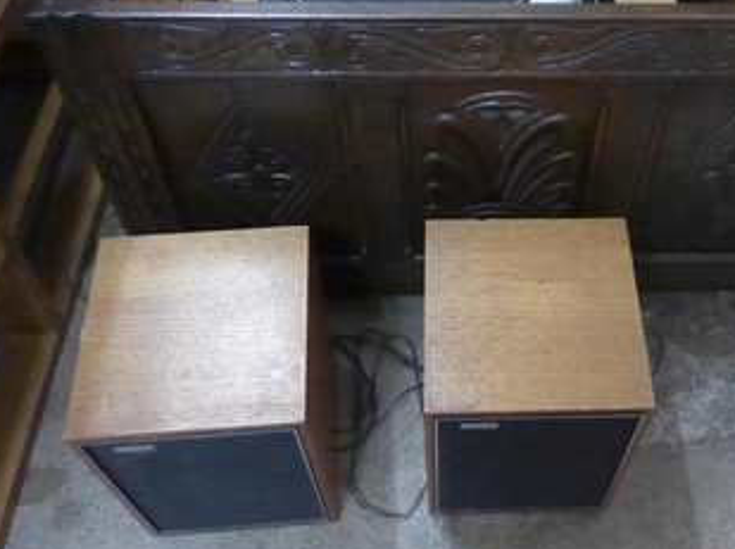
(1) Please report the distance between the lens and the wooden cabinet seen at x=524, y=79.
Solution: 1.058 m
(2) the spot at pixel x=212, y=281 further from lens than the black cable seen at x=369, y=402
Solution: nope
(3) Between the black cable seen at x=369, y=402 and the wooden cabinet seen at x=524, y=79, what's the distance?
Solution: 0.448 m
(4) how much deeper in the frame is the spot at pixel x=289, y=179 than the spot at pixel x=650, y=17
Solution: 0.156 m
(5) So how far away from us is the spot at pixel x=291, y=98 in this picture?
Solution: 1.064 m
